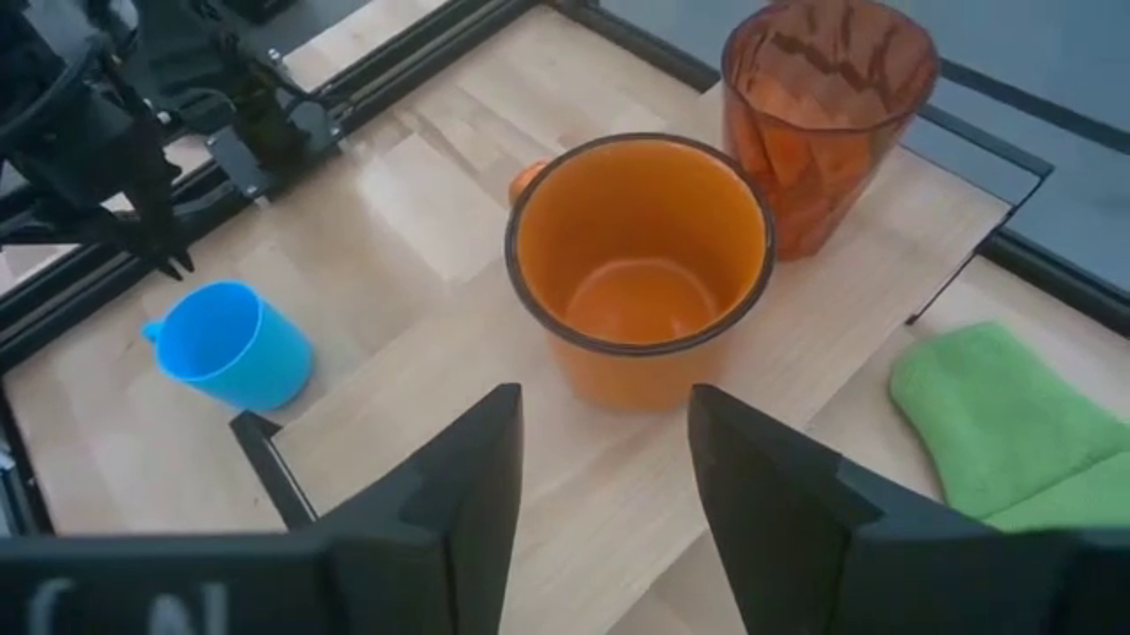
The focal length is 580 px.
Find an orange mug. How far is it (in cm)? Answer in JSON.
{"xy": [641, 226], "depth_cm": 30.5}
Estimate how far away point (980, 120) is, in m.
1.63
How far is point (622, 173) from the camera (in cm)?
27.7
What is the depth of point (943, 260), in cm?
32.3
